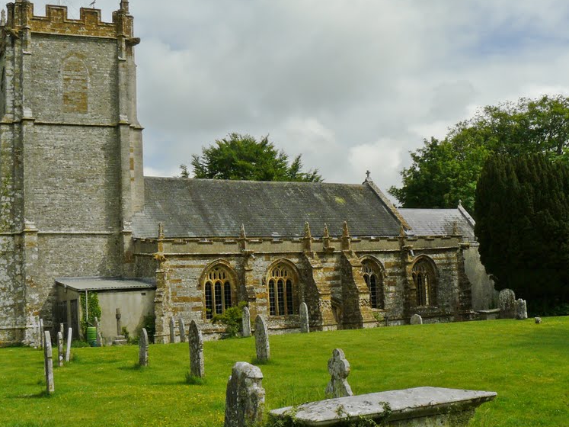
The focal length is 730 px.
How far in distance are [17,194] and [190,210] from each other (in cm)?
802

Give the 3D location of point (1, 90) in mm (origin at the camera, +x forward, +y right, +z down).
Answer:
(36008, -14017, -6086)

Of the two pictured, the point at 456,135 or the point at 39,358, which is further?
the point at 456,135

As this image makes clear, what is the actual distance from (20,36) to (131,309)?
13.7 m

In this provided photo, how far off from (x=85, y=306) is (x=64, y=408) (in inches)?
641

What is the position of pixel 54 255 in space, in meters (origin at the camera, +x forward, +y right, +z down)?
(32.94, -10.37, 1.91)

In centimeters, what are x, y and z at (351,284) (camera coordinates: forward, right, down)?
(3483, 320, 336)

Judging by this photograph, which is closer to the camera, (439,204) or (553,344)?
(553,344)

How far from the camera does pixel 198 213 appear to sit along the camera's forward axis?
35.8 meters

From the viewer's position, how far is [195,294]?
32.3m

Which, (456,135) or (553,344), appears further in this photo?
(456,135)

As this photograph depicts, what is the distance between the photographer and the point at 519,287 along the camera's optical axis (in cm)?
3472

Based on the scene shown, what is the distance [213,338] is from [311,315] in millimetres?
4966

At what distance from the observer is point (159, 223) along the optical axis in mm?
33652

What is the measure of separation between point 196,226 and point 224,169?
62.2ft

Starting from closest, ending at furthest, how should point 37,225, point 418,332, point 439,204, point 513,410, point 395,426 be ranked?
point 395,426, point 513,410, point 418,332, point 37,225, point 439,204

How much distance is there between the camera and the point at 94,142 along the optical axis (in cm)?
3454

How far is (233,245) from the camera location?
33440 millimetres

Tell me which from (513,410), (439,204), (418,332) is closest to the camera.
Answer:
(513,410)

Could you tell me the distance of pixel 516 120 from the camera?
53.2 metres

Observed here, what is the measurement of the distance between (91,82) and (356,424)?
1180 inches

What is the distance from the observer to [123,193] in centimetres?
3442

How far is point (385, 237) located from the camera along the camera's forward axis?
122ft
